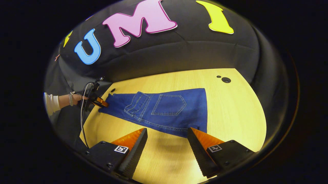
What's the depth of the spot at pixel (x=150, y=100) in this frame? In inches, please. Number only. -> 15.4
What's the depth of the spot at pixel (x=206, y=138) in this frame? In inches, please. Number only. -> 3.6
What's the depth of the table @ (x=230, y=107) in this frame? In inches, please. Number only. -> 9.8
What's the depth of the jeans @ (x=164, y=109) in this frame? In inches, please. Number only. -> 13.1
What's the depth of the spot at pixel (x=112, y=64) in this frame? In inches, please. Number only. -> 18.4
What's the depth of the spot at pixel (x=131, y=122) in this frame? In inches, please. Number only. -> 12.8
